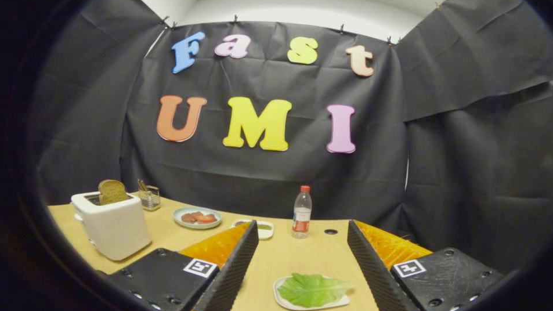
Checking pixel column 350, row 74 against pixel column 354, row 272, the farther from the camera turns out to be pixel column 350, row 74.
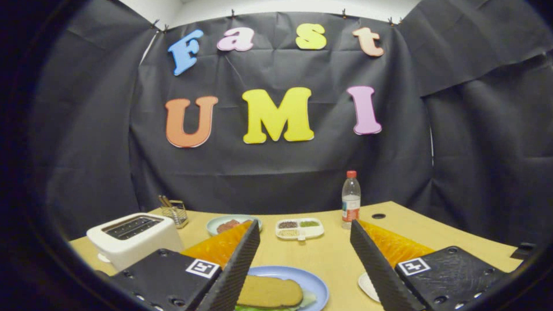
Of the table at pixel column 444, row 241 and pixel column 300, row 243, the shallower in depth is the table at pixel column 444, row 241.
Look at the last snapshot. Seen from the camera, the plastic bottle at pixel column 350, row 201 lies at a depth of 22 inches.
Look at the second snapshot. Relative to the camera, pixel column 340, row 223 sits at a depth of 23 inches.
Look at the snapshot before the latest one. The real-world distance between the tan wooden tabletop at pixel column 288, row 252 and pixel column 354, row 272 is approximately 9 inches.
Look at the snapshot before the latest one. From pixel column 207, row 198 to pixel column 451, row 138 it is 52 inches.
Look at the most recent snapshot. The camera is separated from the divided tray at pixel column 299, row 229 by 23 inches.
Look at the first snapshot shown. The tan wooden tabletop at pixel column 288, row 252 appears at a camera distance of 20 inches.
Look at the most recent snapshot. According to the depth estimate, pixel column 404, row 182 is 35 inches from the camera.
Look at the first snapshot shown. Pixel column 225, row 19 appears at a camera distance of 41 inches.
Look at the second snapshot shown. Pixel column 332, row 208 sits 36 inches from the camera.
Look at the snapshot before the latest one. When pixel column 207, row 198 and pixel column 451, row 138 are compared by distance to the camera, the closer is pixel column 451, row 138.
